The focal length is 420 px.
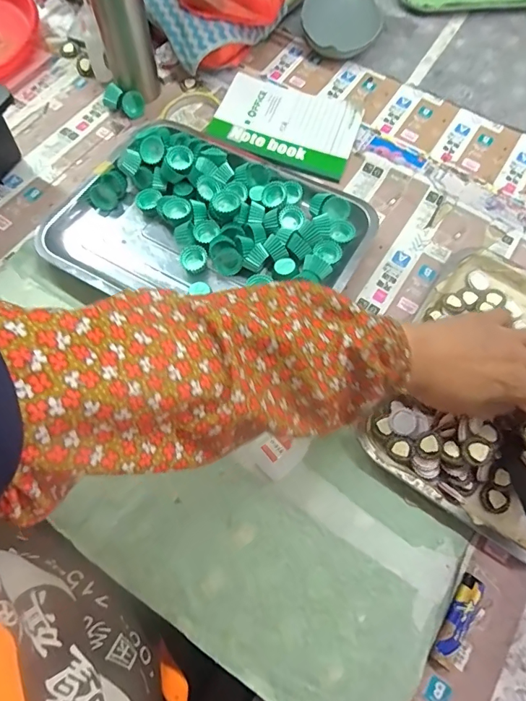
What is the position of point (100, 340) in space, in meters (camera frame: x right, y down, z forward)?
(-0.081, -0.005, 0.211)

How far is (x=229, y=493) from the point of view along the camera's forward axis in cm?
41.9

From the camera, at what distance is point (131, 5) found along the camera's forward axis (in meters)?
0.519

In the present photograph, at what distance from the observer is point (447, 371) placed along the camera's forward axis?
338mm

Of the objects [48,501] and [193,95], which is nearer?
[48,501]

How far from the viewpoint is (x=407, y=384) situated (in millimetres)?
333

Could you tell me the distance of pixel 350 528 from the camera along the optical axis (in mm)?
411

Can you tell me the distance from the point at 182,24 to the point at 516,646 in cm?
82.2

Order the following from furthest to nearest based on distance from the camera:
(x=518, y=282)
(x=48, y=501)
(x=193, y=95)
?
(x=193, y=95) > (x=518, y=282) > (x=48, y=501)

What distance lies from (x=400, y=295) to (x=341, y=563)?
309 millimetres

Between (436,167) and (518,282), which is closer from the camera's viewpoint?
(518,282)

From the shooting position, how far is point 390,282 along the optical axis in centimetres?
52.5

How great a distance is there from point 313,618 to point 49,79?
2.609 feet

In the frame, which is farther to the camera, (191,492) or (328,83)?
(328,83)

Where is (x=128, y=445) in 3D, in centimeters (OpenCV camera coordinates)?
(-7.0, 5.0, 22.2)

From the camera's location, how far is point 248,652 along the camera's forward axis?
0.373m

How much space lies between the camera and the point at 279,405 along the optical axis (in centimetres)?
27.6

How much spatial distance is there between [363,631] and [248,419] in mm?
268

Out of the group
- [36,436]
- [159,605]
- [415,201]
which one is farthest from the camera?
[415,201]

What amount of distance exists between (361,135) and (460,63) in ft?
0.786

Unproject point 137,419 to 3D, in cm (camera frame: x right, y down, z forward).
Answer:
(-6.3, 3.5, 21.5)

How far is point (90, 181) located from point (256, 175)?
211 mm

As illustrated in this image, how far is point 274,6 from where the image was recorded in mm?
599
